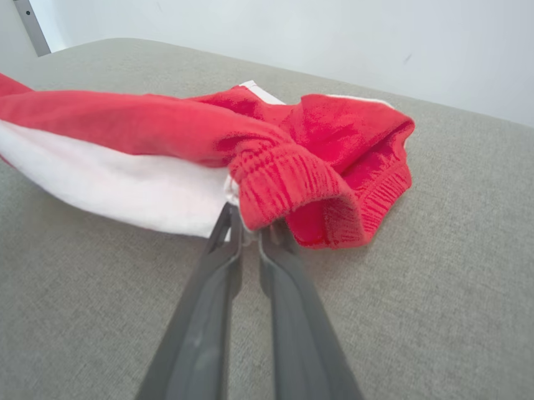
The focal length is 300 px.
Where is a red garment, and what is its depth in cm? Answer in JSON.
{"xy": [321, 139], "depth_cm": 19.7}
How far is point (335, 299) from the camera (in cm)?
16.6
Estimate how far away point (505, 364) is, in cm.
13.9
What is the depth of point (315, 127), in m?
0.20
